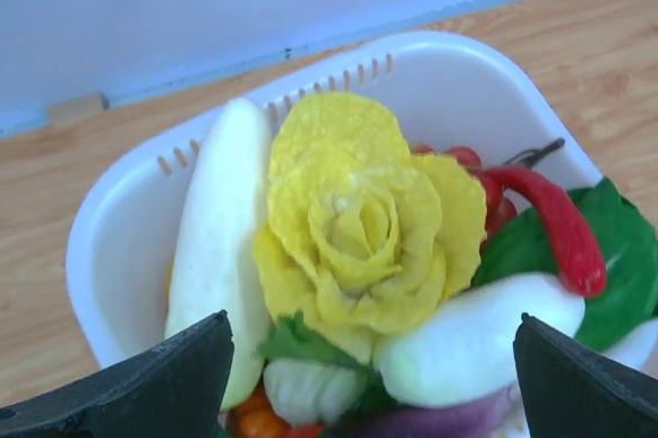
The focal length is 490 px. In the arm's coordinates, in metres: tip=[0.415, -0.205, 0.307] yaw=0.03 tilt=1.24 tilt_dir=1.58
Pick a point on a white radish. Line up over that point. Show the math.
White radish: at (444, 363)
Where the gripper would land: (359, 385)
Error right in the image ~ 0.044 m
Error up in the image ~ 0.008 m
Image right, in the arm's axes = (cos(yaw), sin(yaw)) = (cos(0.03), sin(0.03)) = (1.000, 0.030)
Image up, in the arm's axes = (-sin(yaw), cos(yaw)) = (-0.030, 1.000)
Move = error right * image right + error up * image up = 0.044 * (1.000, 0.030) + 0.008 * (-0.030, 1.000) = (0.044, 0.009) m
Target = tip + move = (0.415, -0.205) + (0.044, 0.009) = (0.459, -0.196) m
Length of the move = sqrt(0.044**2 + 0.009**2) = 0.045 m
Lined up already (within 0.02 m)? 0.045 >= 0.02, so no
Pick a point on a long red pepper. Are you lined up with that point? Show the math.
Long red pepper: at (578, 251)
Where the gripper would land: (359, 385)
Error right in the image ~ 0.119 m
Error up in the image ~ 0.068 m
Image right, in the arm's axes = (cos(yaw), sin(yaw)) = (cos(0.03), sin(0.03)) = (1.000, 0.030)
Image up, in the arm's axes = (-sin(yaw), cos(yaw)) = (-0.030, 1.000)
Move = error right * image right + error up * image up = 0.119 * (1.000, 0.030) + 0.068 * (-0.030, 1.000) = (0.117, 0.072) m
Target = tip + move = (0.415, -0.205) + (0.117, 0.072) = (0.532, -0.133) m
Length of the move = sqrt(0.117**2 + 0.072**2) = 0.137 m
Lined up (within 0.02 m)? 0.137 >= 0.02, so no
